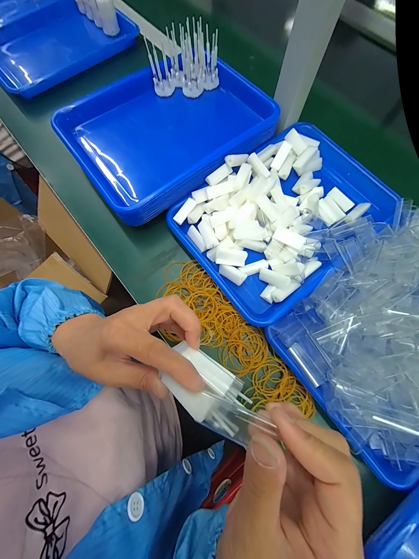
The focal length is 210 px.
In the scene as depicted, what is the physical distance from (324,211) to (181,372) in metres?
0.356

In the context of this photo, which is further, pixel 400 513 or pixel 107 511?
pixel 400 513

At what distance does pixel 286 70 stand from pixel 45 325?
19.27 inches

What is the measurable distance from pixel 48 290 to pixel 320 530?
307 mm

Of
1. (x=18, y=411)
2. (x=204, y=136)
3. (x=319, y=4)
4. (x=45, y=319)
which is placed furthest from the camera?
(x=204, y=136)

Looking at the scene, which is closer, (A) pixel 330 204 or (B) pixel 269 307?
(B) pixel 269 307

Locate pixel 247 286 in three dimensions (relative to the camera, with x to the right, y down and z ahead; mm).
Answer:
(61, 11, 334)

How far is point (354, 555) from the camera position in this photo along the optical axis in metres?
0.097

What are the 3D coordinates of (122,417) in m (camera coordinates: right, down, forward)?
(-0.105, 0.167, 0.251)

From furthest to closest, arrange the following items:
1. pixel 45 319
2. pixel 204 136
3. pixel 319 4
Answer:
pixel 204 136 > pixel 319 4 > pixel 45 319

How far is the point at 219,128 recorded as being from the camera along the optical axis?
0.487 meters

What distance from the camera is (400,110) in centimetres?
88.3

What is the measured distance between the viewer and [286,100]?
13.74 inches

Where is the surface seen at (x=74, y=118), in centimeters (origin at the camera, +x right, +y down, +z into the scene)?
(-24.2, -28.9, 37.2)

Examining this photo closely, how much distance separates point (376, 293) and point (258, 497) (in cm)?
28.0

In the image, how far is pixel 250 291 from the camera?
33.2 centimetres

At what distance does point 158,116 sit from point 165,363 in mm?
498

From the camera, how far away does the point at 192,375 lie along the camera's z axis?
0.489 feet

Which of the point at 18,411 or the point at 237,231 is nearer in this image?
the point at 18,411

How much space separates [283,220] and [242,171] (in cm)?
10.6

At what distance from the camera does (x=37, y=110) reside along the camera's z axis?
18.58 inches

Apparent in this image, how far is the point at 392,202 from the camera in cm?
33.6

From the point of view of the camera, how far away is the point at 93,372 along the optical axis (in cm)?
17.6
